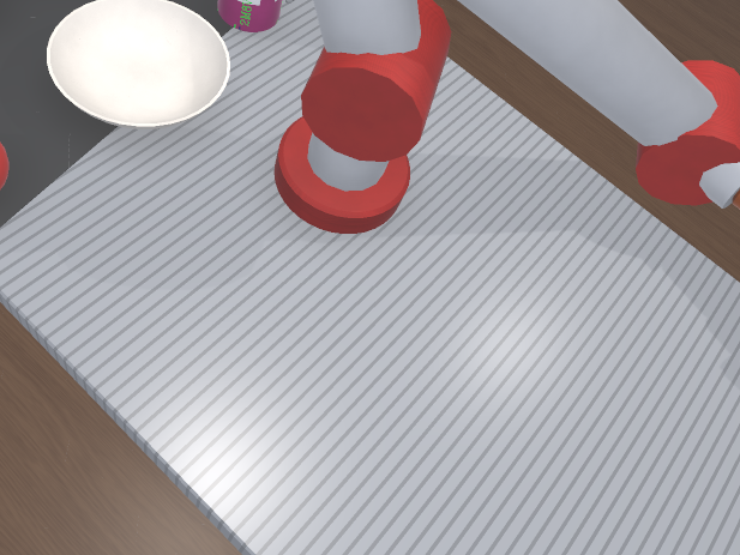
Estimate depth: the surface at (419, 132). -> 53.9cm.
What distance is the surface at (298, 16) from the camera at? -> 78.9cm.
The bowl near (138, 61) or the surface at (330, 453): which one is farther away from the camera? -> The bowl near (138, 61).
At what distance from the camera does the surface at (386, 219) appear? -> 67.6cm.
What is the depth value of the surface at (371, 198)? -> 65.0cm.
